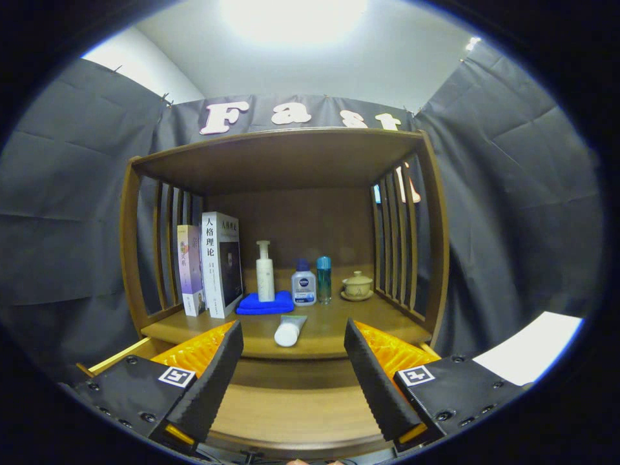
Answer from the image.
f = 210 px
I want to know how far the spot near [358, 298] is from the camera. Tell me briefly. I'd say 50.1 centimeters.
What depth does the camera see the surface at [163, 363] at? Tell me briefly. It's roughly 6.5 centimeters from the lens.
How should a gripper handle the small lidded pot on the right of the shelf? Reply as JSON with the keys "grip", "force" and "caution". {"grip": "hold the body from both sides and keep it upright", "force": "gentle", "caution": "the lid may slide off if the pot is tilted"}
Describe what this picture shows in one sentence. A gripper with two jaws faces a brown wooden shelf holding books, several bottles, a blue cloth, a tube and a small lidded pot, with dark sheets hanging around it.
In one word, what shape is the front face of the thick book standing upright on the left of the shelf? Rectangular
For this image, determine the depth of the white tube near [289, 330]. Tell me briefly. 28.5 centimeters, roughly.
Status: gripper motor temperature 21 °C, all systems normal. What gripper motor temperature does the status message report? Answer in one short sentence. The gripper motor temperature is 21 °C.
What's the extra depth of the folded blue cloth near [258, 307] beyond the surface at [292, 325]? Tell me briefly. I'd say 14.0 centimeters.
